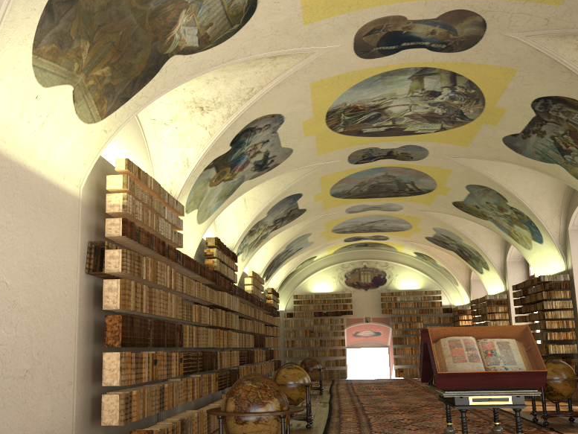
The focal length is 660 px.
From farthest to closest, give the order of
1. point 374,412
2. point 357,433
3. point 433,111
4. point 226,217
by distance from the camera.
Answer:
point 226,217 → point 374,412 → point 433,111 → point 357,433

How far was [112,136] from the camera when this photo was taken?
33.4ft

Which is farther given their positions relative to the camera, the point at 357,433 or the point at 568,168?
the point at 568,168

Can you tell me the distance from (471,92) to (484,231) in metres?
14.3

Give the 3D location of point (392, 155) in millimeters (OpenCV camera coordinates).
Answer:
(3174, -1876, 20451)

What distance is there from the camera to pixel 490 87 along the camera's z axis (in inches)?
579

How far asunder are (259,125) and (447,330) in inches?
307

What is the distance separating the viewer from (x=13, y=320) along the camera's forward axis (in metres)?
7.57

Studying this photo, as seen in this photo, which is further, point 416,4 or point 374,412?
point 374,412

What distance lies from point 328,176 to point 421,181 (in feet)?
12.0

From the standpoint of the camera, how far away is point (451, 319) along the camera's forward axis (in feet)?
123

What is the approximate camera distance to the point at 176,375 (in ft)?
42.3

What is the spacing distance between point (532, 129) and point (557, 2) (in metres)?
5.54

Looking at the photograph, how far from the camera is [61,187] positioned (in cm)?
911

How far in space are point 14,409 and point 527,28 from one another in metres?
10.3

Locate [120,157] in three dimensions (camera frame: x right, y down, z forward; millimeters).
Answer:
(-3115, -1098, 12056)

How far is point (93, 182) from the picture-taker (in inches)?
418

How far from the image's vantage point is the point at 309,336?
124 feet

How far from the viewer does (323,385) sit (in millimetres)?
31084

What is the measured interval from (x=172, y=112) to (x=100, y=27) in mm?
5145

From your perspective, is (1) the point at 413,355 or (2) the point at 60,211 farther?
(1) the point at 413,355

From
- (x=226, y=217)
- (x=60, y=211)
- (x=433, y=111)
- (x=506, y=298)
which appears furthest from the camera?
(x=506, y=298)

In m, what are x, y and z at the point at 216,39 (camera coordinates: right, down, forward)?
(-1.15, -2.83, 10.48)
